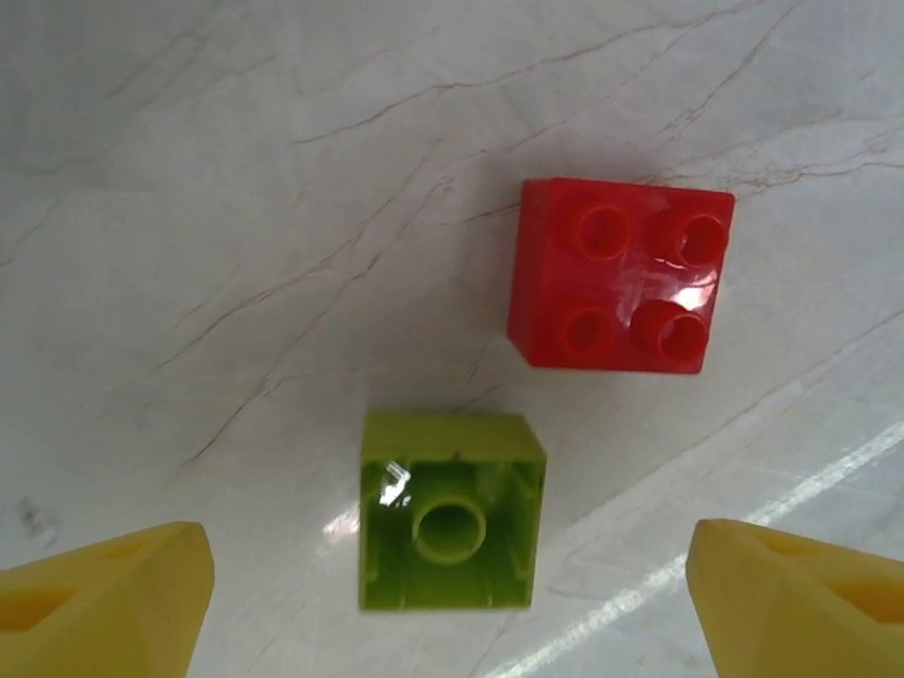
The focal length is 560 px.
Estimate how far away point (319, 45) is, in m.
0.095
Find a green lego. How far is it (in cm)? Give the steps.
Position in the image: (449, 480)
Endpoints: (450, 608), (453, 414)
Span in the image = √((453 − 450)² + (608 − 414)²) = 194 px
Actual span ≈ 3.5 cm
Distance = focal length × actual span ÷ span in the image = 560 × 3.5 ÷ 194 = 10.1 cm
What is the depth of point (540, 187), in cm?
9.3
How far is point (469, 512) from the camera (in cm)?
10.2
